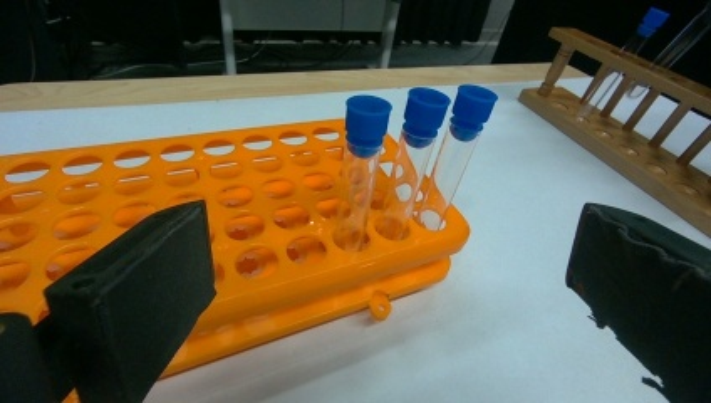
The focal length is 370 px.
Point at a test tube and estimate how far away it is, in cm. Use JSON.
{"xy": [475, 99], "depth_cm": 14.3}
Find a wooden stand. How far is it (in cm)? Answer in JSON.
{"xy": [659, 172], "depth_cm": 33.4}
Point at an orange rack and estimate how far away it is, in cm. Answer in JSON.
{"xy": [79, 192], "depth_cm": 17.4}
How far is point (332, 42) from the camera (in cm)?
217.2
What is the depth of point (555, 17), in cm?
122.7
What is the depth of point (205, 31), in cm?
190.7
